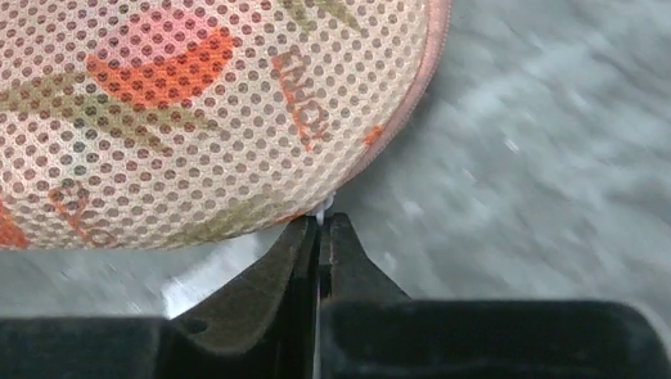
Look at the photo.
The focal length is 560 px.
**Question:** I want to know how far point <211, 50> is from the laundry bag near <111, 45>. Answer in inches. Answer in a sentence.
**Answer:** Going straight from point <211, 50> to the laundry bag near <111, 45> covers 0.9 in.

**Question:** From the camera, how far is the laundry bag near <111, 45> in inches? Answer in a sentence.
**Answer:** The distance from the camera to the laundry bag near <111, 45> is 4.6 in.

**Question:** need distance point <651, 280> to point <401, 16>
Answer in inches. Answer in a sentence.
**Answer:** The estimated distance from point <401, 16> to point <651, 280> is 3.8 in.

